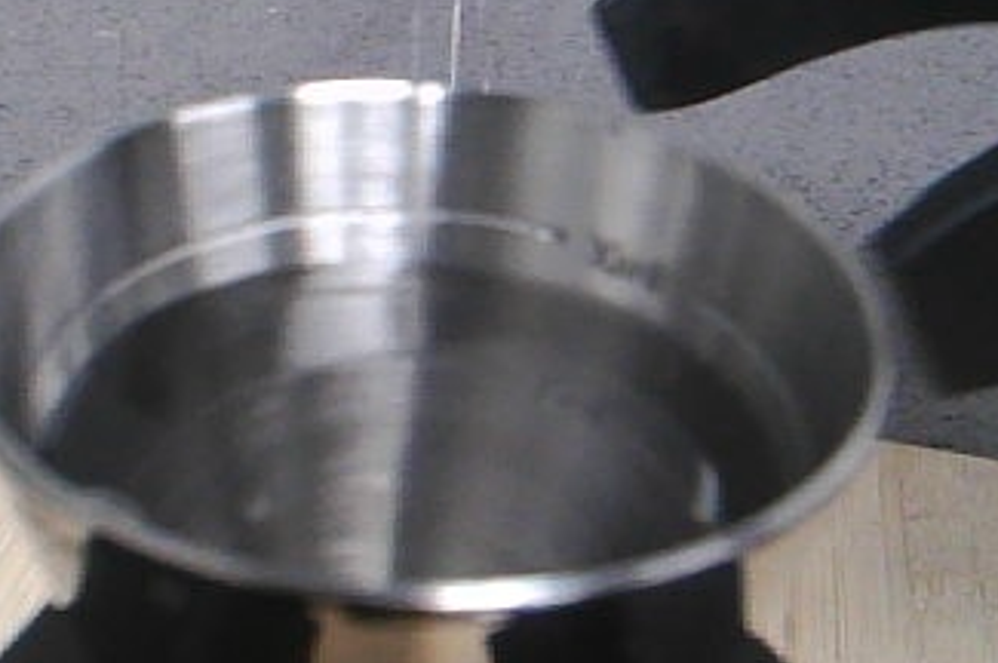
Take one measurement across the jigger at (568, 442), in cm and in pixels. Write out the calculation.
True size ≈ 4.3 cm
Edge pixels: (88, 649), (878, 310)
Apparent size = √((878 - 88)² + (649 - 310)²) = 860 px
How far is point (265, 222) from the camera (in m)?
0.099
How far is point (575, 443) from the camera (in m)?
0.097
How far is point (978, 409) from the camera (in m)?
0.349
